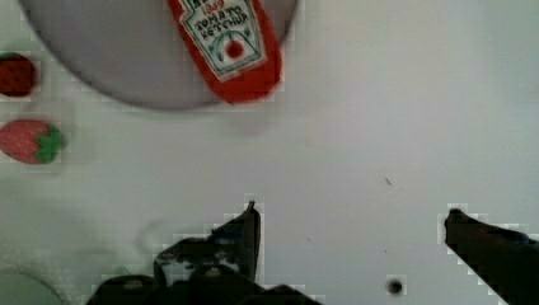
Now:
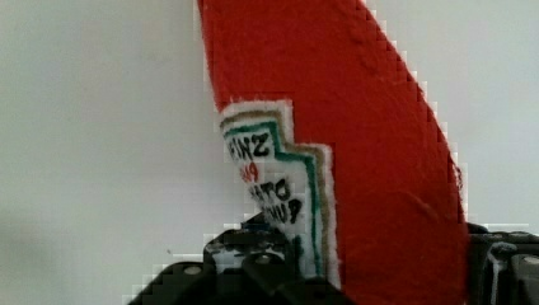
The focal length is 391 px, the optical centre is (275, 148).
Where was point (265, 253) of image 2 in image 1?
on the gripper
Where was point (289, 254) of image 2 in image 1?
on the gripper
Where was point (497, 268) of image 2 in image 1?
on the gripper
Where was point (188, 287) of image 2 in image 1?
on the gripper
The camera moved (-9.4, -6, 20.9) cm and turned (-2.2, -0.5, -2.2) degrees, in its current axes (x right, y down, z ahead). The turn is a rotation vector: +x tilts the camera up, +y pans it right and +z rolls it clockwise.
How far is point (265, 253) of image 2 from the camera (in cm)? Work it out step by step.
Match in image 1: it moves with the camera, so can't triangulate
Depth by eye ≈ 11.4 cm
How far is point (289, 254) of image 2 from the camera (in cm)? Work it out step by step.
Match in image 1: it moves with the camera, so can't triangulate
Depth by eye ≈ 11.8 cm
